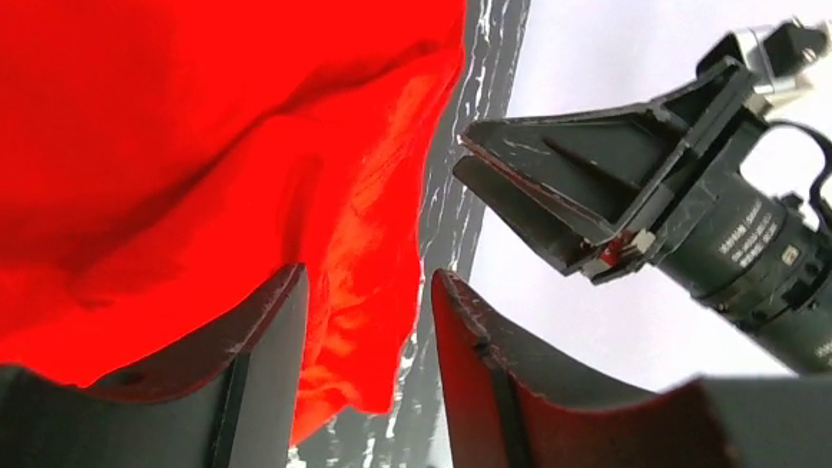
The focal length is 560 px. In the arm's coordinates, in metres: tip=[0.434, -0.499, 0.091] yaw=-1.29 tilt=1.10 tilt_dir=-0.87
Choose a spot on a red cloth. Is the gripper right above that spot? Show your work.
Red cloth: pixel (188, 75)
Spot straight below the gripper: (215, 232)
Gap right in the picture ~ 0.007 m, ignoring height (the point only appears left of the landing spot because of the viewpoint)
Gap up in the picture ~ 0.046 m
Picture right, in the arm's axes = (cos(yaw), sin(yaw)) = (cos(-1.29), sin(-1.29)) = (0.277, -0.961)
Picture up, in the arm's axes = (-sin(yaw), cos(yaw)) = (0.961, 0.277)
Move = gap right * picture right + gap up * picture up = 0.007 * (0.277, -0.961) + 0.046 * (0.961, 0.277) = (0.046, 0.006) m
New position = tip + move = (0.434, -0.499) + (0.046, 0.006) = (0.480, -0.493) m
Distance to move = sqrt(0.046**2 + 0.006**2) = 0.046 m
Lined up (within 0.02 m)? 0.046 >= 0.02, so no
